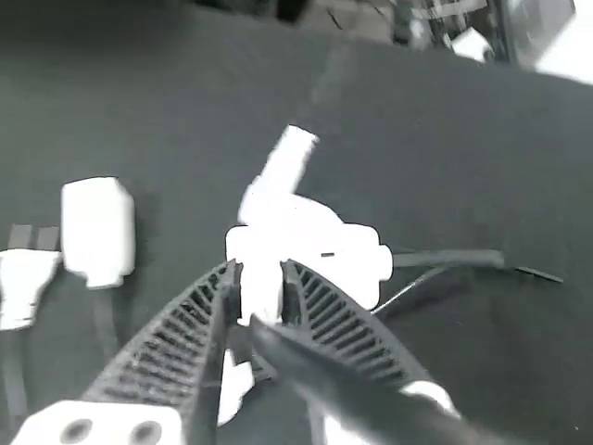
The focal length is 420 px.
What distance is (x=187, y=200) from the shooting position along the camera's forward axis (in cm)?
25.2

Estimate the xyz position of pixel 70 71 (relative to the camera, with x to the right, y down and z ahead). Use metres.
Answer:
(-0.152, -0.100, 0.291)

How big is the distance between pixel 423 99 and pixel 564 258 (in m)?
0.14

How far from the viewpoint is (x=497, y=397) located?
0.21 metres

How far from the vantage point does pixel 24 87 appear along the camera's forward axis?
0.28m

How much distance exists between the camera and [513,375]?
0.22m

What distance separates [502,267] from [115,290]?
21.9 centimetres

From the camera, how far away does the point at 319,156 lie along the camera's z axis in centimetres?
27.3

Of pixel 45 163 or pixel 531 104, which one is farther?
pixel 531 104

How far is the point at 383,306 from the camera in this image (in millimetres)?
232

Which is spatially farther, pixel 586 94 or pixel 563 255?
pixel 586 94

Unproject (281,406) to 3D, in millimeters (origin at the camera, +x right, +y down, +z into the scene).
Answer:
(-5, 93, 207)

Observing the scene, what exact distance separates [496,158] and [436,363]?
14.4 centimetres

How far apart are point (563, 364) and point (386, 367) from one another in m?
0.19

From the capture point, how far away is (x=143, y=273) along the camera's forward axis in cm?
23.1

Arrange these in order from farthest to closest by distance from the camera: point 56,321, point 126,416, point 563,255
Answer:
point 563,255 > point 56,321 > point 126,416

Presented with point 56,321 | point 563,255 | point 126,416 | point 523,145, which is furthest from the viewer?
point 523,145

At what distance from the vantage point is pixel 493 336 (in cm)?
22.9

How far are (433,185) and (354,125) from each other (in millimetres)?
66

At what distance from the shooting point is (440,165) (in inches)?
10.87

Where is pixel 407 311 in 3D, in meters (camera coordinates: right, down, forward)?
(0.064, 0.052, 0.232)

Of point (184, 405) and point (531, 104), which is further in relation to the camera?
point (531, 104)

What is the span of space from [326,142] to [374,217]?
61mm
